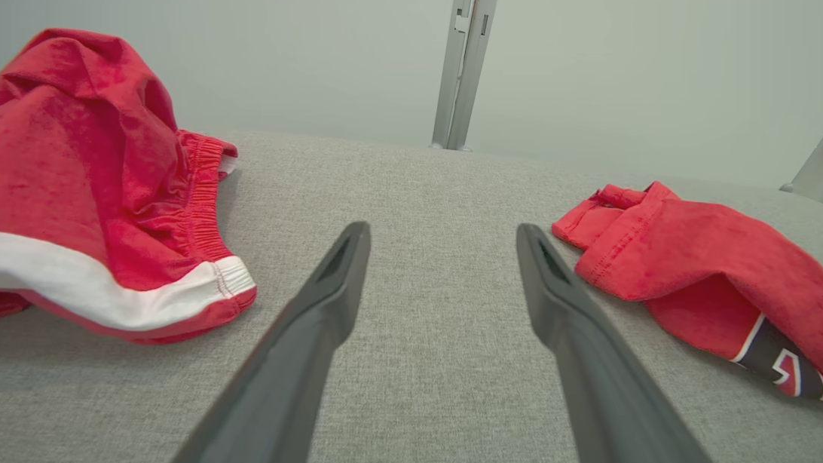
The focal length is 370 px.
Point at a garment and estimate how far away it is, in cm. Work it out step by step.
Pixel: (735, 289)
Opposite edges: (717, 354), (780, 234)
Apparent span = √((780 - 717)² + (354 - 234)²) = 136 px
Actual span ≈ 8.2 cm
Depth = focal length × actual span / apparent span = 370 × 8.2 / 136 = 22.3 cm
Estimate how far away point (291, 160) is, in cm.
37.0
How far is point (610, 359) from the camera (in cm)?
6.4
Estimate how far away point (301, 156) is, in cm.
38.3
